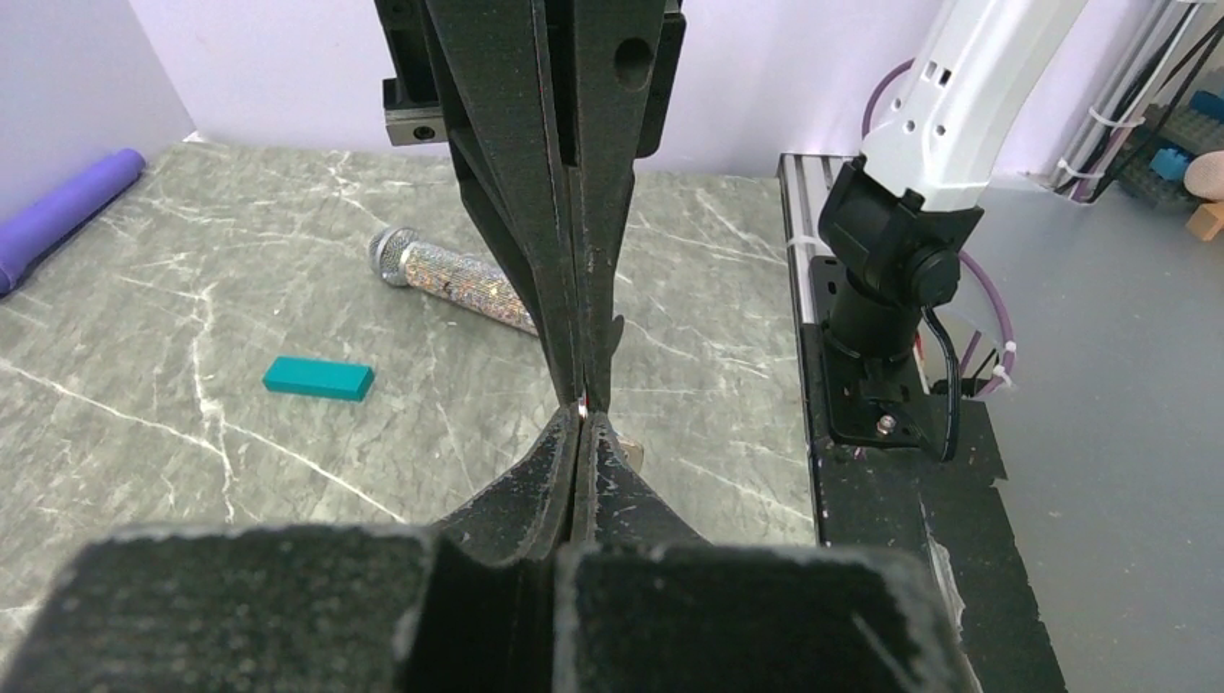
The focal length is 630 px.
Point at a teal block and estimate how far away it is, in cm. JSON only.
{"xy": [299, 376], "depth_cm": 46.0}
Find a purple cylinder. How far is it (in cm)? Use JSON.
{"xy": [32, 231], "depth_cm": 55.9}
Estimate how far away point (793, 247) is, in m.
0.581
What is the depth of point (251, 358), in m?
0.489
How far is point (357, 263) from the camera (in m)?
0.570
